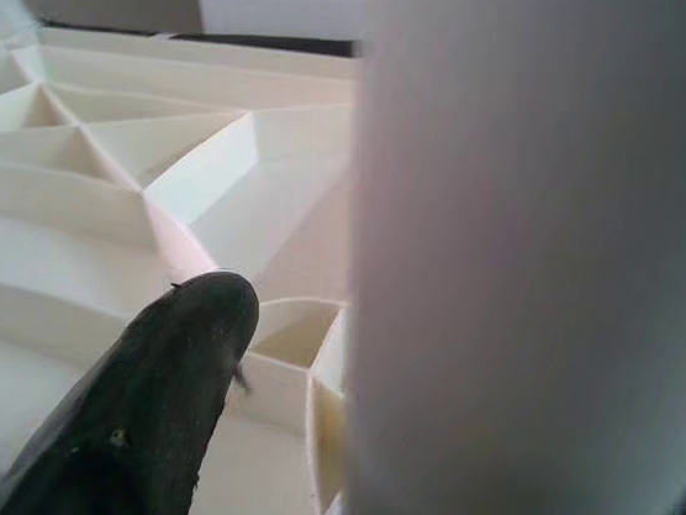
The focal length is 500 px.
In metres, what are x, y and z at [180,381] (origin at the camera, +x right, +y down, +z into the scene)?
(-0.023, 0.017, 0.071)

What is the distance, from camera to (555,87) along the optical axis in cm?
7.1

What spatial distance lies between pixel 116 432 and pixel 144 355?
1.2 centimetres

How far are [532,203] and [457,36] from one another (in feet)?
0.104

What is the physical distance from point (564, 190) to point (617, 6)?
26mm

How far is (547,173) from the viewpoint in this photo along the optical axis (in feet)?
0.241

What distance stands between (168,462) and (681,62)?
85mm

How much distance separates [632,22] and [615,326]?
0.043 m

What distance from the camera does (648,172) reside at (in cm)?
6.6

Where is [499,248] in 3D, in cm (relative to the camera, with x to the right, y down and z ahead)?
(2.6, -0.1, 8.2)

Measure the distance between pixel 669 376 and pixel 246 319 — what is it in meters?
0.070

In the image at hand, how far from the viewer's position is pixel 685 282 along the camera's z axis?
0.223ft

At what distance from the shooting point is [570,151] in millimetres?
71

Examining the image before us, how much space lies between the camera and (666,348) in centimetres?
7.1

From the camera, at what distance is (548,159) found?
0.073 m

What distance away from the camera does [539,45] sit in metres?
0.072

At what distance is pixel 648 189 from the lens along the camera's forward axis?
66 millimetres

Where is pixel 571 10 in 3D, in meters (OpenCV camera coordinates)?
(0.033, -0.035, 0.069)
